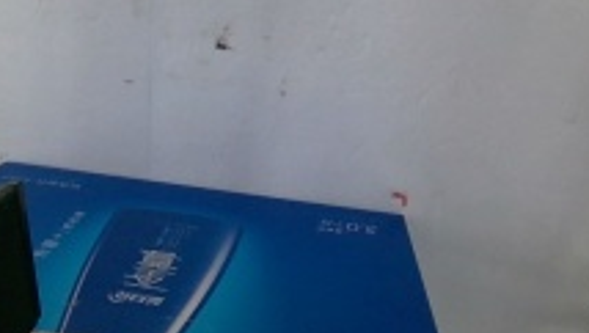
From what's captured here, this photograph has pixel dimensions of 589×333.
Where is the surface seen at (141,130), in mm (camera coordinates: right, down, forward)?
(-89, -21, 344)

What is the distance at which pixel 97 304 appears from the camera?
22.4 cm

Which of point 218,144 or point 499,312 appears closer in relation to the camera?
point 218,144

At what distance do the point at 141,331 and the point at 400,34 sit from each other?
0.204m

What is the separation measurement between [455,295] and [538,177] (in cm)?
8.7

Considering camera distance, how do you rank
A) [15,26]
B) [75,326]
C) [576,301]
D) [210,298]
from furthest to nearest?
[576,301], [15,26], [210,298], [75,326]

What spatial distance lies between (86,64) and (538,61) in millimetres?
246

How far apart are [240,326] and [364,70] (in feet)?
0.540

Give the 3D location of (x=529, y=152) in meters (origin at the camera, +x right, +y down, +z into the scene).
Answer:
(0.131, -0.007, 0.342)

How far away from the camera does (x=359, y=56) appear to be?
0.328 metres

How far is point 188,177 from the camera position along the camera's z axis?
352 millimetres

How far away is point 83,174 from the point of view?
0.347 meters

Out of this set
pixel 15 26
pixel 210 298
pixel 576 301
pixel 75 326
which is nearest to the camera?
pixel 75 326

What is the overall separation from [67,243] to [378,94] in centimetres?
18.0

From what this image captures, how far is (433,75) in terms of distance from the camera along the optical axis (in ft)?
1.082

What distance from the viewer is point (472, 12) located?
0.319m

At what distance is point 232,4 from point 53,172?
0.143 m

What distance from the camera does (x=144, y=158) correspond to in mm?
350

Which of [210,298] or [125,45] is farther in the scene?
[125,45]

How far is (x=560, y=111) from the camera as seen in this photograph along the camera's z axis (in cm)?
33.5

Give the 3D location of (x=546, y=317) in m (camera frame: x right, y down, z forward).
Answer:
(0.157, 0.095, 0.376)

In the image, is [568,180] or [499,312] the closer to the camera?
[568,180]

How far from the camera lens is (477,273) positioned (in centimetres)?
36.7
